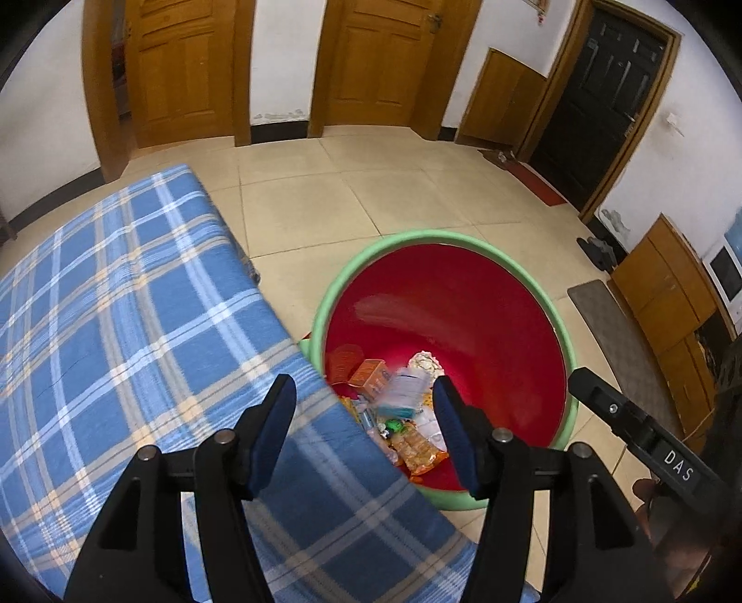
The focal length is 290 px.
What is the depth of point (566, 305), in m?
1.08
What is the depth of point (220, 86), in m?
1.14
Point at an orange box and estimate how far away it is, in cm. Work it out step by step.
Pixel: (372, 375)
Endpoints: (359, 391), (384, 362)
Apparent span = √((384 − 359)² + (391 − 362)²) = 38 px
Actual span ≈ 5.4 cm
Distance from the camera = focal length × actual span ÷ apparent span = 290 × 5.4 ÷ 38 = 41.2 cm
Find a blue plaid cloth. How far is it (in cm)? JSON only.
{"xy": [140, 333], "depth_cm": 14.7}
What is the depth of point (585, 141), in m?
1.54
